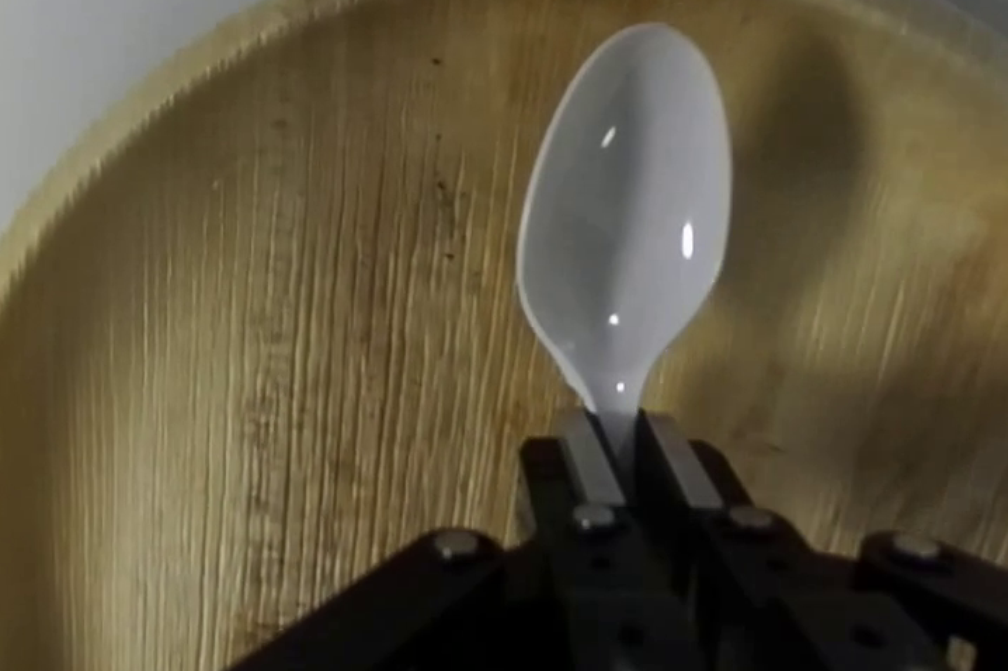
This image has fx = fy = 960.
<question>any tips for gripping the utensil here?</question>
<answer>Grip the handle gently, keep the bowl clear.</answer>
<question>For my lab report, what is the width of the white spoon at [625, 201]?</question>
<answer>36 millimeters</answer>
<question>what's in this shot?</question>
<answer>A black gripper is holding a glossy white spoon by its handle, over a round brown dish with a streaky wood-like grain.</answer>
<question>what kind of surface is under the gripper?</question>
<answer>A brown, wood-like round plate or shallow bowl with a raised rim.</answer>
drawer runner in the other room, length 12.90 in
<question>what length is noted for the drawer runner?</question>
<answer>12.90 in</answer>
